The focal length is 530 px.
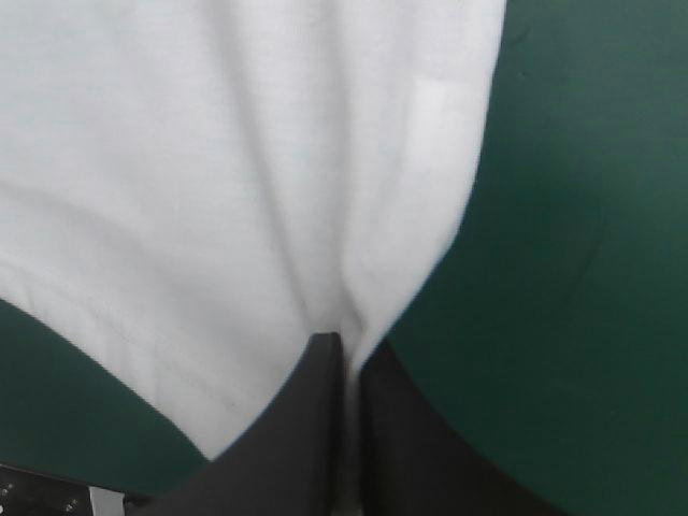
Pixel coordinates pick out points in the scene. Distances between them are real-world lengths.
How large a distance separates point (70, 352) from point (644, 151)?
0.23m

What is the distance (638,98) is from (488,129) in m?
0.04

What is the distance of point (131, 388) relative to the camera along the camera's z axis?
215mm

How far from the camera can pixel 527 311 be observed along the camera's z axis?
0.577 feet

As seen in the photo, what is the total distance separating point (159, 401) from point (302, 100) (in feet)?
0.44

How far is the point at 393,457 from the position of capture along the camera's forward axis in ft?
0.24

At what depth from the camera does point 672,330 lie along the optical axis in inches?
6.58

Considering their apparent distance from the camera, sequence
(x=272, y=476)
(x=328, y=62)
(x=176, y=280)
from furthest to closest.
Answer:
(x=176, y=280) > (x=328, y=62) > (x=272, y=476)

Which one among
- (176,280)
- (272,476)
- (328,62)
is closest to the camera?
(272,476)

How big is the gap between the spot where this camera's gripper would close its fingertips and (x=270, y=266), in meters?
0.06

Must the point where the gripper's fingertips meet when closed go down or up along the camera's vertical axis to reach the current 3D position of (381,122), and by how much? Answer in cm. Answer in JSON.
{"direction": "up", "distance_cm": 6.2}

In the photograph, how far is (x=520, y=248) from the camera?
0.17m

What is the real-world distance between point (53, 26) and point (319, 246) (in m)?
0.11

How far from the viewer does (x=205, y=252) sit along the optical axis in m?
0.18

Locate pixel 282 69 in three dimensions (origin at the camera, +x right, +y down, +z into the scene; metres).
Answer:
(-0.017, -0.046, 0.149)

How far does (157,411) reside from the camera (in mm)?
225

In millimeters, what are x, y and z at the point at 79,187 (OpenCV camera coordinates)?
(-92, -16, 186)

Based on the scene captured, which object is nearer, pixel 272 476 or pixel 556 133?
pixel 272 476

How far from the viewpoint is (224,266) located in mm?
177

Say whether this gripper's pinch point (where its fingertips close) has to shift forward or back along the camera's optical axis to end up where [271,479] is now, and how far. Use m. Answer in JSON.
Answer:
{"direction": "back", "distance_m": 0.056}

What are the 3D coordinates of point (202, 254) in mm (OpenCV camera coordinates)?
(-47, 7, 179)

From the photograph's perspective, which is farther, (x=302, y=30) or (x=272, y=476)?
(x=302, y=30)

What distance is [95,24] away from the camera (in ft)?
0.55

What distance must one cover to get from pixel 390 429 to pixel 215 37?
0.403 feet

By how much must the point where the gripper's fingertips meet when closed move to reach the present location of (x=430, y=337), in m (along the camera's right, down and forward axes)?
(0.030, 0.004, 0.064)

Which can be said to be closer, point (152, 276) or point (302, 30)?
point (302, 30)

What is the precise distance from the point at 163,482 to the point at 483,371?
0.497 feet
